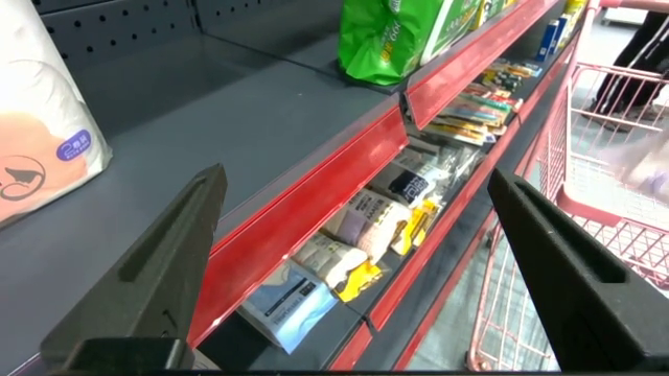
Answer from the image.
At what distance from the camera does the surface at (x=504, y=277) appear, in mm? Answer in JSON.
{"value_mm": 1210}
Depth to the green wipes pack located at (x=407, y=38), please. In mm, please. Answer in JSON.
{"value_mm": 276}
So how far away from us is the surface at (x=363, y=173) in this picture, in mm? Answer in JSON.
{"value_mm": 276}
How far does the surface at (x=529, y=236) lie from the point of view of this shot, in mm? Answer in JSON.
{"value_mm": 104}
Could you check if the surface at (x=361, y=278) is closer to the camera than 300 mm? Answer in JSON.
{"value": false}
Tell me if the surface at (x=434, y=158) is beyond 1100 mm from the camera. Answer in JSON.
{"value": false}
